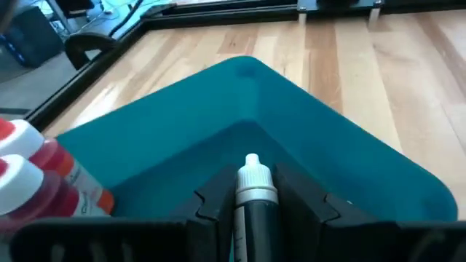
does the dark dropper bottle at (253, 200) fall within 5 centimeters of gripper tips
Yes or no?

Yes

